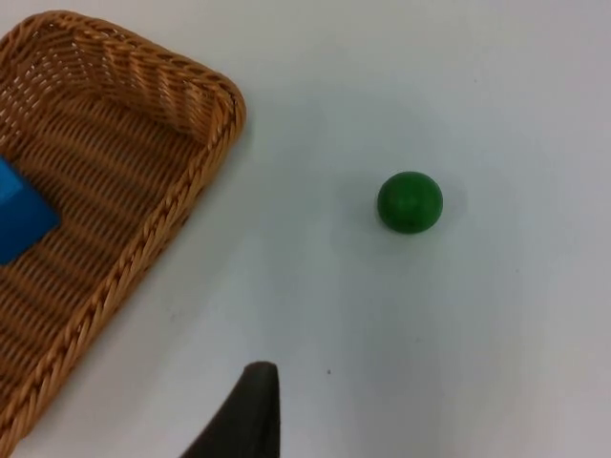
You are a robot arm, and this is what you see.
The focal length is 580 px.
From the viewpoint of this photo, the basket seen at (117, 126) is 44.0cm away.
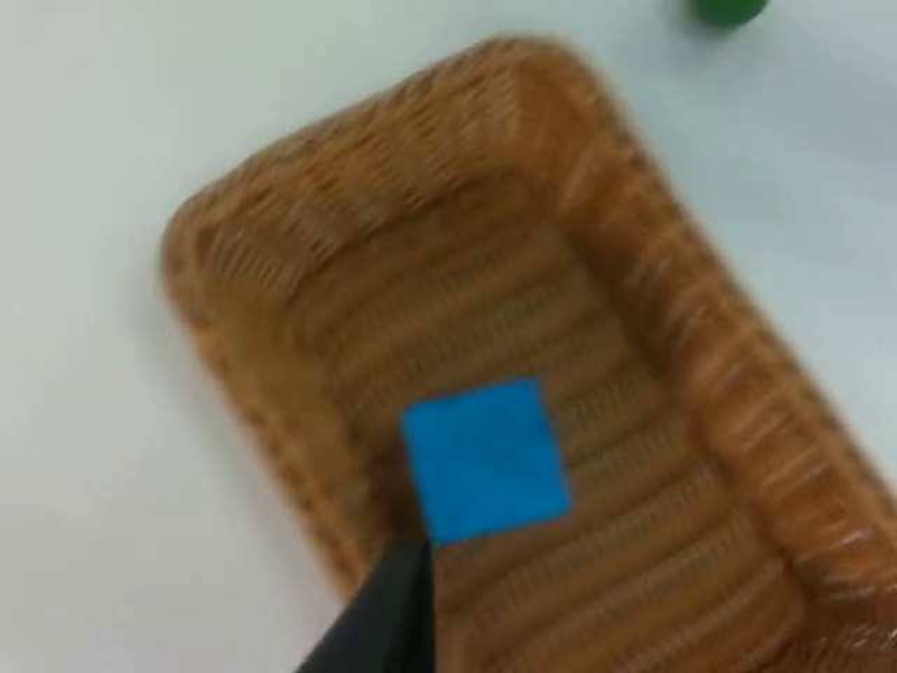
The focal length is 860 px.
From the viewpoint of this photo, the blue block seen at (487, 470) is 30.5cm away.
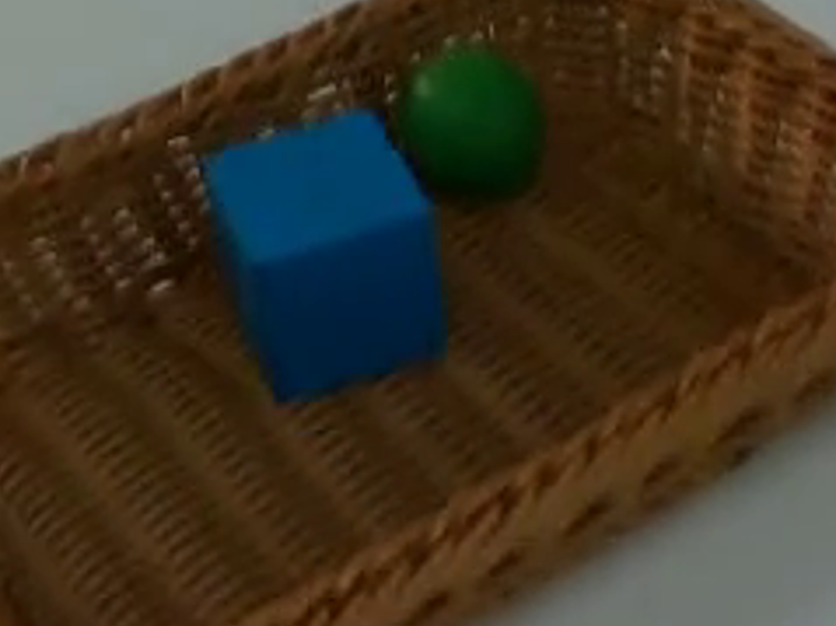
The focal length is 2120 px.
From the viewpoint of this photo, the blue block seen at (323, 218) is 54.7cm away.
